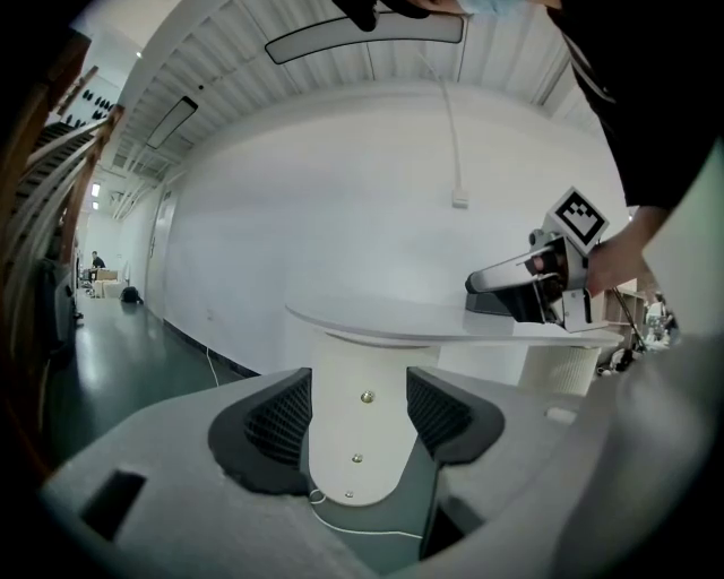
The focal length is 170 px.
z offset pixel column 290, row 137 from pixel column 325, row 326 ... 30.6 inches.
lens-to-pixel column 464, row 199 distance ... 30.9 inches.
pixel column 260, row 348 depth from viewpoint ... 41.2 inches.
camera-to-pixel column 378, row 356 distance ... 13.7 inches.
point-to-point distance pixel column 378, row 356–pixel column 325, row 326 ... 5.7 inches.
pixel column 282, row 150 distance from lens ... 42.0 inches.
